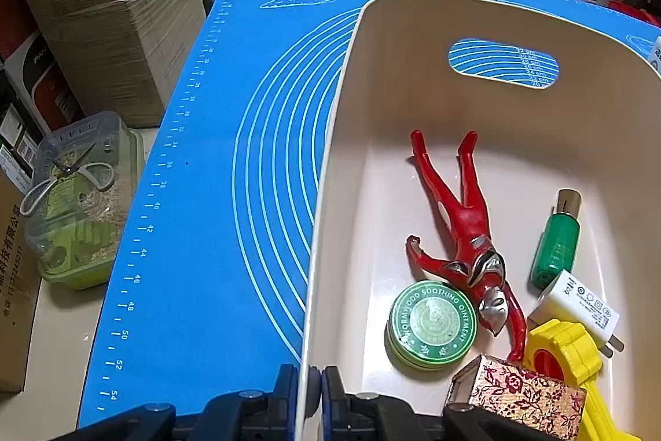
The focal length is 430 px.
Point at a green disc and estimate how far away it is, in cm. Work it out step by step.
Pixel: (433, 321)
Edge pixels: (389, 315), (474, 336)
Apparent span = sqrt((474 - 389)^2 + (336 - 315)^2) = 88 px
True span: about 4.7 cm
Depth = focal length * true span / apparent span = 430 * 4.7 / 88 = 23.0 cm
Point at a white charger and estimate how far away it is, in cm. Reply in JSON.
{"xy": [565, 299], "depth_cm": 20.7}
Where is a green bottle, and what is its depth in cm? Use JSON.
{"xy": [556, 252], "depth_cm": 23.5}
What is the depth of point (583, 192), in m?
0.28
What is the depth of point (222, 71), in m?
0.36
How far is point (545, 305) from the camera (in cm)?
21.7
